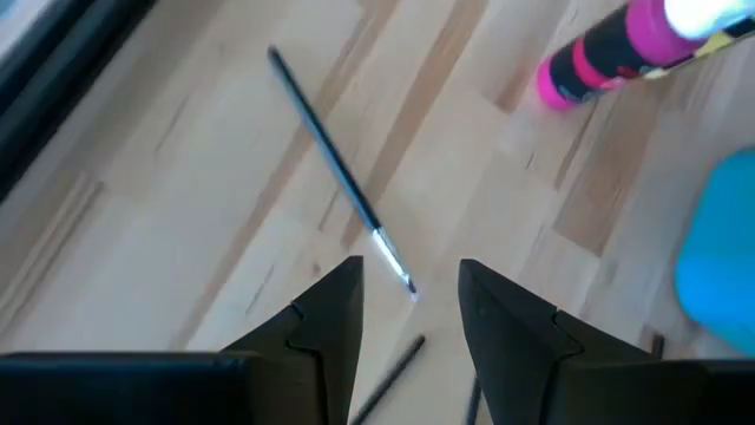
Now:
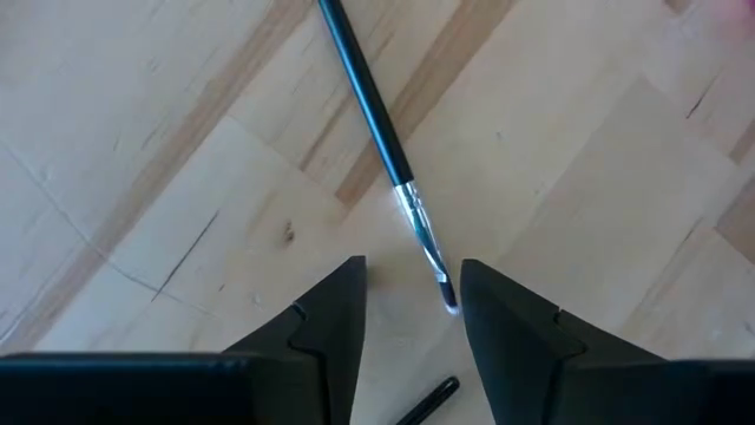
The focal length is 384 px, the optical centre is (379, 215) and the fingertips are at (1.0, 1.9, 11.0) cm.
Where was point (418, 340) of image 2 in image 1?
[397, 318]
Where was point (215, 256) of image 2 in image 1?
[277, 287]
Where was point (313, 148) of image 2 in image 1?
[323, 218]
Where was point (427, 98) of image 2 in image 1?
[383, 180]
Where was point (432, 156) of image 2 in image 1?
[389, 213]
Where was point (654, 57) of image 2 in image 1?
[502, 139]
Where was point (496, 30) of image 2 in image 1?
[414, 137]
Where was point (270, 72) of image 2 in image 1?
[294, 181]
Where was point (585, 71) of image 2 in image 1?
[466, 152]
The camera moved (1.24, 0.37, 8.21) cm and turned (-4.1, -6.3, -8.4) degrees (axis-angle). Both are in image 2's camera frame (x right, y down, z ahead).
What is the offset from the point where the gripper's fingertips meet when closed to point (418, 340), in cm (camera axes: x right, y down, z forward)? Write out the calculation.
In image 1: (397, 318)
Lens distortion: small
With the camera's turn undone = (397, 318) rotated by (4.1, 6.3, 8.4) degrees = (426, 294)
Shift in y = 294 − 340 = -46 px
Pixels from centre = 294 − 215 = 79 px
Depth = (focal length × move down − pixels from centre × move ahead) ÷ shift = (384 × 0.37 − 79 × 8.21) ÷ (-46) = (142.08 − 648.59) ÷ (-46) = -506.51 ÷ (-46) = 11.0 cm
Right of the camera = (x − centre x) × depth ÷ focal length = (418 − 379) × 11.0 ÷ 384 = 1.1 cm
Down from the camera = (y − centre y) × depth ÷ focal length = (340 − 215) × 11.0 ÷ 384 = 3.6 cm
From the fingertips = (right, down, depth) − fingertips = (1.1, 3.6, 11.0) − (1.0, 1.9, 11.0) = (0.1, 1.7, 0.0) cm
Between the fingers? maybe
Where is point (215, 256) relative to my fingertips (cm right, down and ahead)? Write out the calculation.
In image 1: (277, 287)
Lens distortion: small
With the camera's turn undone = (277, 287) rotated by (4.1, 6.3, 8.4) degrees = (315, 246)
Shift in x = 315 − 215 = 100 px
Pixels from centre = 315 − 379 = -64 px
Depth = (focal length × move right − pixels from centre × move ahead) ÷ shift = (384 × 1.24 − (-64) × 8.21) ÷ 100 = (476.16 − (-525.44)) ÷ 100 = 1001.6 ÷ 100 = 10.0 cm
Right of the camera = (x − centre x) × depth ÷ focal length = (215 − 379) × 10.0 ÷ 384 = -4.3 cm
Down from the camera = (y − centre y) × depth ÷ focal length = (256 − 215) × 10.0 ÷ 384 = 1.1 cm
From the fingertips = (right, down, depth) − fingertips = (-4.3, 1.1, 10.0) − (1.0, 1.9, 11.0) = (-5.3, -0.8, -1.0) cm
Between the fingers? no
